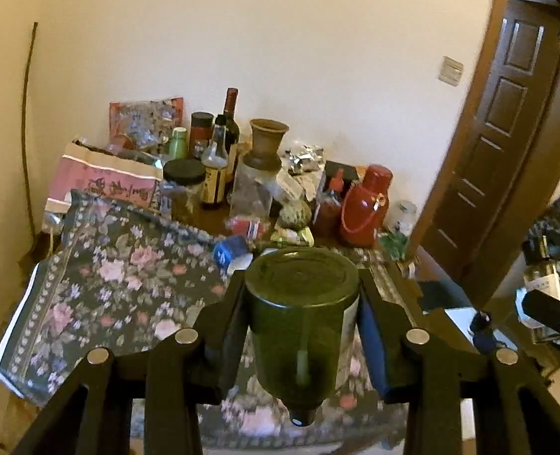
depth reading for the point at x=486, y=361 = 6.5 cm
closer: the point at x=442, y=256 or the point at x=546, y=226 = the point at x=546, y=226
camera distance the point at x=359, y=36 minus the point at x=160, y=308 = 26.1 cm
3D dist the point at x=153, y=104 to the point at x=359, y=36 = 62.9 cm
the point at x=153, y=104 camera range = 78.2 cm
distance between the point at x=73, y=64 and the point at x=442, y=256 = 227.7 cm
